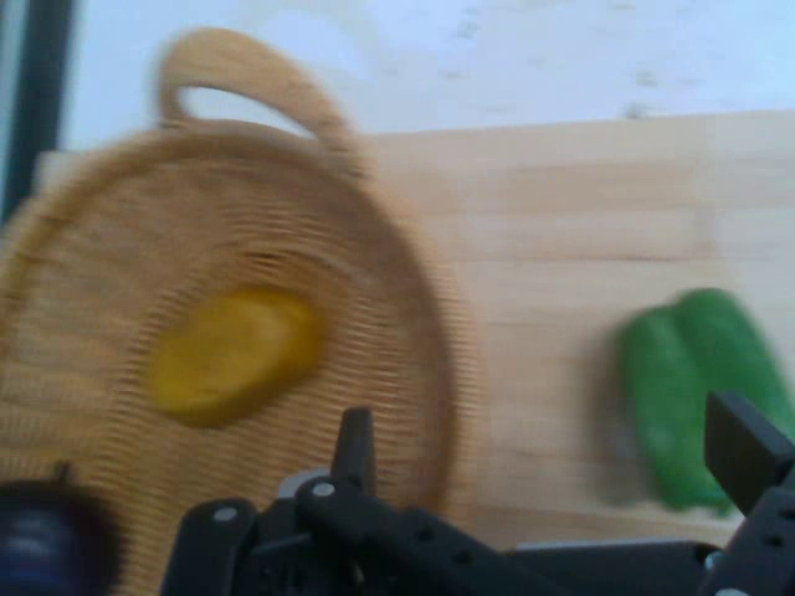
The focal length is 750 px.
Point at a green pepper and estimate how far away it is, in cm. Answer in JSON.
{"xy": [696, 399], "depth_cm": 28.6}
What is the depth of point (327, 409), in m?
0.387
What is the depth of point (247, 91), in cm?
30.9
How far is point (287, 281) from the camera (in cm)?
40.3
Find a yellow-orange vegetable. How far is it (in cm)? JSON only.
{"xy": [235, 353], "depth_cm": 34.8}
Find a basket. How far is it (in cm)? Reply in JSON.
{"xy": [112, 247], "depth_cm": 40.6}
